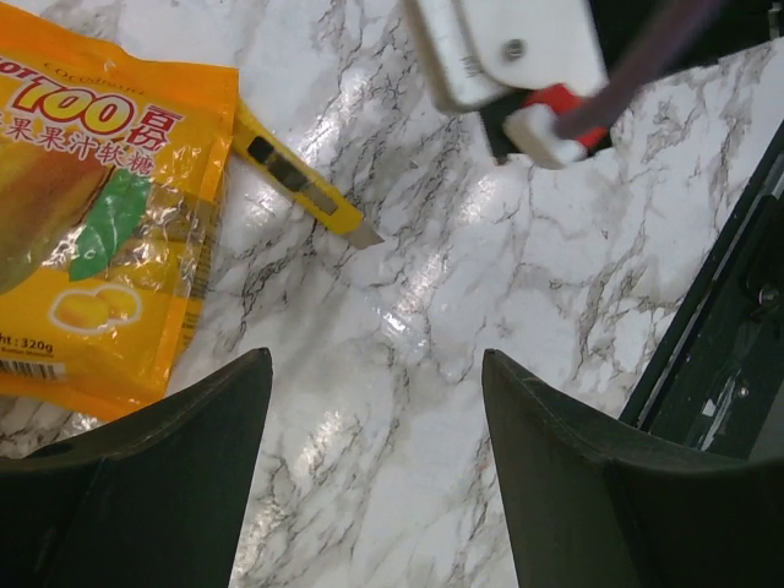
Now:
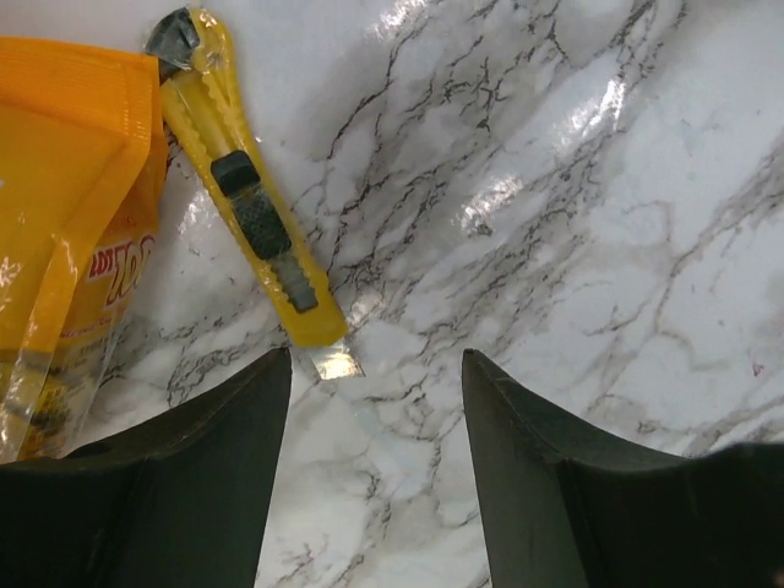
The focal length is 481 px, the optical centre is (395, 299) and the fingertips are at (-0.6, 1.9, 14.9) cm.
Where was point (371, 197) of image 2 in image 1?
[345, 154]
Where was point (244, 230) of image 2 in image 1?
[277, 178]
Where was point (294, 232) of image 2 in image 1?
[307, 170]
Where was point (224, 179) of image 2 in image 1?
[259, 156]
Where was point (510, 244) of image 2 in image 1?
[430, 172]
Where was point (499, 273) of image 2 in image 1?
[429, 190]
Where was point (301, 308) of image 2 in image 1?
[329, 212]
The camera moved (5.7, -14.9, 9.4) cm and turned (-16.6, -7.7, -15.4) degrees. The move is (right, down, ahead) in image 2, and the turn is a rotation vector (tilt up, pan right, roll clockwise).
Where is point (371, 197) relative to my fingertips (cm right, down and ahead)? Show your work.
Same point in image 1: (345, 154)
Lens distortion: small
Corrected for the turn = (345, 154) rotated by (16.6, 7.7, 15.4) degrees = (474, -17)
Parallax in y = -17 - 197 = -214 px
Pixels from centre = -17 - 299 = -316 px
Depth = (focal length * move down - pixels from centre * move ahead) / parallax = (481 * (-14.9) - (-316) * 9.4) / (-214) = (-7166.9 - (-2970.4)) / (-214) = -4196.5 / (-214) = 19.6 cm
Right of the camera = (x - centre x) * depth / focal length = (371 - 395) * 19.6 / 481 = -1.0 cm
Down from the camera = (y - centre y) * depth / focal length = (197 - 299) * 19.6 / 481 = -4.2 cm
Offset = (right, down, depth) - fingertips = (-1.0, -4.2, 19.6) - (-0.6, 1.9, 14.9) = (-0.4, -6.1, 4.7) cm
Would the fingertips close on that exact spot? no
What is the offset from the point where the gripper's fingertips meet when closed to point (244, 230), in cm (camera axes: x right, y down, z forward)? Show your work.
Same point in image 1: (277, 178)
Lens distortion: small
Corrected for the turn = (277, 178) rotated by (16.6, 7.7, 15.4) degrees = (392, -4)
Parallax in y = -4 - 230 = -234 px
Pixels from centre = -4 - 299 = -303 px
Depth = (focal length * move down - pixels from centre * move ahead) / parallax = (481 * (-14.9) - (-303) * 9.4) / (-234) = (-7166.9 - (-2848.2)) / (-234) = -4318.7 / (-234) = 18.5 cm
Right of the camera = (x - centre x) * depth / focal length = (244 - 395) * 18.5 / 481 = -5.8 cm
Down from the camera = (y - centre y) * depth / focal length = (230 - 299) * 18.5 / 481 = -2.7 cm
Offset = (right, down, depth) - fingertips = (-5.8, -2.7, 18.5) - (-0.6, 1.9, 14.9) = (-5.2, -4.6, 3.6) cm
Would the fingertips close on that exact spot? no
